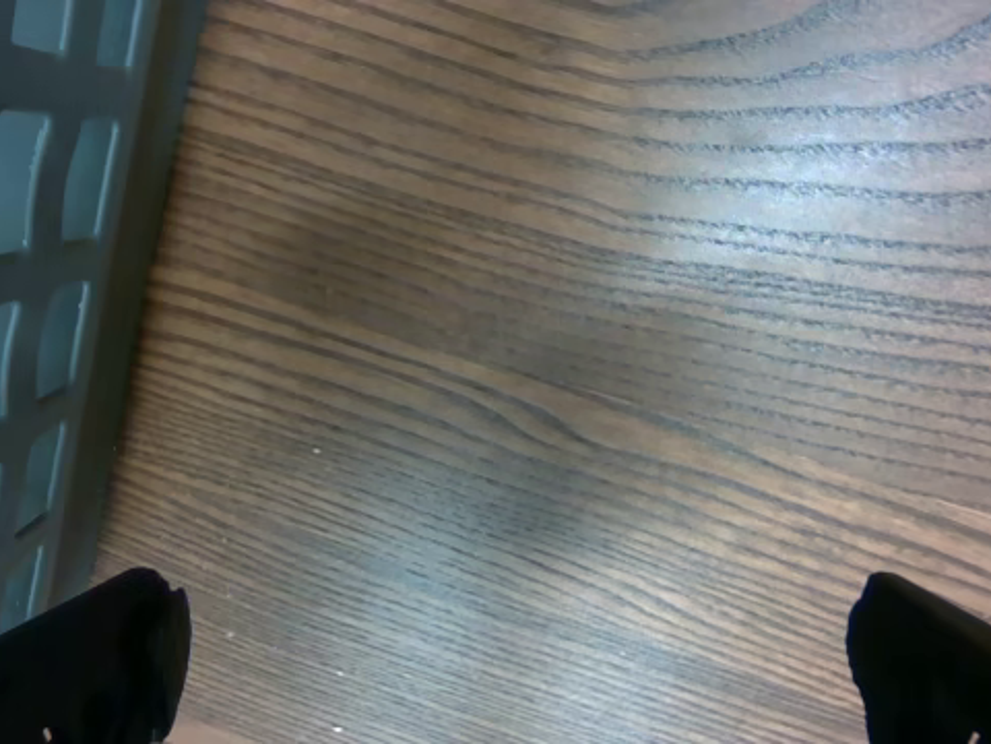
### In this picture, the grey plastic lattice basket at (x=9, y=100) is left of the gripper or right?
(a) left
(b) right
a

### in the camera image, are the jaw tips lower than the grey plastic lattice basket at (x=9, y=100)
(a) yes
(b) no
a

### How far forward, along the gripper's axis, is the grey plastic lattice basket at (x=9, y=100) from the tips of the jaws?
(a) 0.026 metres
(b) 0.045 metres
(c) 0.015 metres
b

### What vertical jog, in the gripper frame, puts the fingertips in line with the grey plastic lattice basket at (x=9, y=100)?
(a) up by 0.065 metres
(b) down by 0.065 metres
a

